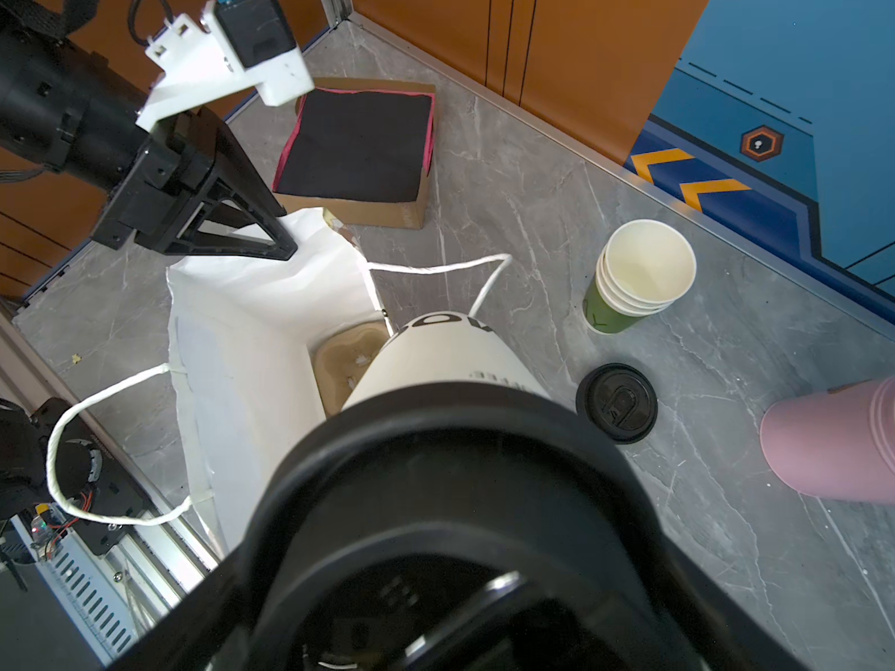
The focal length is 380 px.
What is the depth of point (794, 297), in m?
0.521
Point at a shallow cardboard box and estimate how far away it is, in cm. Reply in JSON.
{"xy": [360, 217], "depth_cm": 55.4}
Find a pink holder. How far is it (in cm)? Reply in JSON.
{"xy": [833, 450], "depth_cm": 37.4}
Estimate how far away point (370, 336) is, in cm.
47.1
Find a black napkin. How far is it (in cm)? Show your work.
Location: (357, 146)
Edges: (294, 139), (424, 151)
Apparent span = sqrt((424 - 294)^2 + (151 - 139)^2) = 131 px
Real span ≈ 19.6 cm
Distance = focal length * real span / apparent span = 380 * 19.6 / 131 = 56.9 cm
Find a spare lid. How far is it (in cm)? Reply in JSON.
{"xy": [616, 403], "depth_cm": 44.5}
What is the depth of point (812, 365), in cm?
49.1
